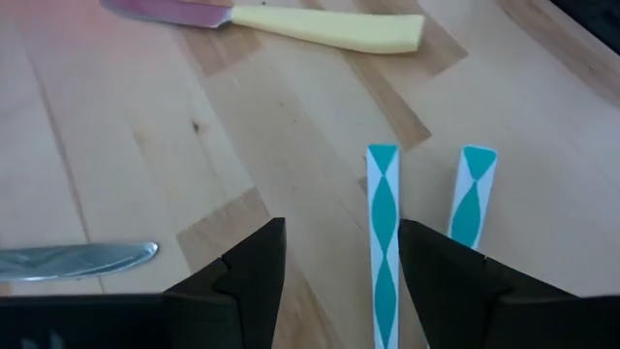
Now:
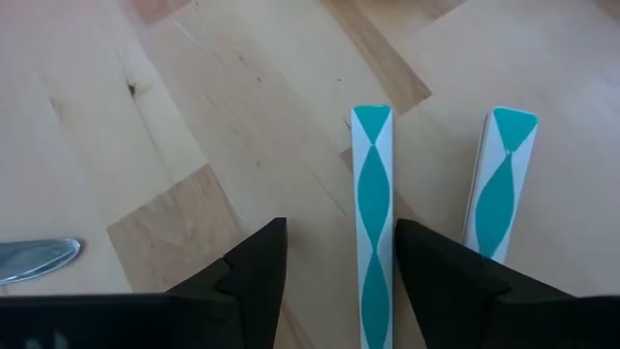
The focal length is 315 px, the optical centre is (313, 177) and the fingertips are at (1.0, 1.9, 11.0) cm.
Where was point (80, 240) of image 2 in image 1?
[157, 243]
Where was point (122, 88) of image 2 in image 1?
[188, 126]
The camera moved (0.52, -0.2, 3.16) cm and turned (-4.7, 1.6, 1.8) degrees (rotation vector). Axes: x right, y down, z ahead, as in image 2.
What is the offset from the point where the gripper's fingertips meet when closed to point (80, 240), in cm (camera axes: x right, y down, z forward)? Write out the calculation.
In image 1: (157, 243)
Lens distortion: small
Without the rotation = (157, 243) rotated by (4.7, -1.6, -1.8) degrees = (150, 222)
Shift in x = 150 − 80 = 70 px
Pixels from centre = 150 − 313 = -163 px
Depth = (focal length × move right − pixels from centre × move ahead) / shift = (315 × 0.52 − (-163) × 3.16) / 70 = (163.8 − (-515.08)) / 70 = 678.88 / 70 = 9.7 cm
Right of the camera = (x − centre x) × depth / focal length = (80 − 313) × 9.7 / 315 = -7.2 cm
Down from the camera = (y − centre y) × depth / focal length = (240 − 177) × 9.7 / 315 = 1.9 cm
Offset = (right, down, depth) − fingertips = (-7.2, 1.9, 9.7) − (1.0, 1.9, 11.0) = (-8.2, 0.0, -1.3) cm
Would closing now pinch that exact spot? no
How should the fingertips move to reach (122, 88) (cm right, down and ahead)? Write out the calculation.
In image 1: (188, 126)
Lens distortion: small
Without the rotation = (188, 126) rotated by (4.7, -1.6, -1.8) degrees = (174, 103)
Shift in x = 174 − 122 = 52 px
Pixels from centre = 174 − 313 = -139 px
Depth = (focal length × move right − pixels from centre × move ahead) / shift = (315 × 0.52 − (-139) × 3.16) / 52 = (163.8 − (-439.24)) / 52 = 603.04 / 52 = 11.6 cm
Right of the camera = (x − centre x) × depth / focal length = (122 − 313) × 11.6 / 315 = -7.0 cm
Down from the camera = (y − centre y) × depth / focal length = (88 − 177) × 11.6 / 315 = -3.3 cm
Offset = (right, down, depth) − fingertips = (-7.0, -3.3, 11.6) − (1.0, 1.9, 11.0) = (-8.0, -5.2, 0.6) cm
Would closing now pinch that exact spot? no
